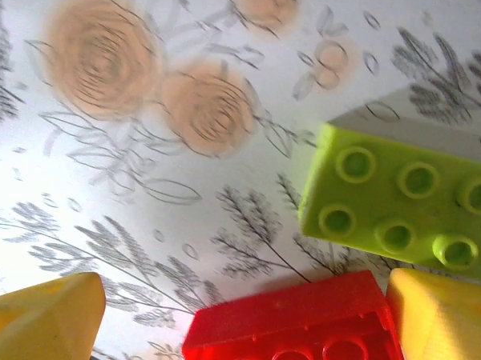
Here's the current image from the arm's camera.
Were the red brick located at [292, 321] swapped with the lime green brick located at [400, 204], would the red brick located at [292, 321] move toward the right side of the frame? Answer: Yes.
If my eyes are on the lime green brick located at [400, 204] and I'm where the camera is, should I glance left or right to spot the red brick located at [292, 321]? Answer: Left.
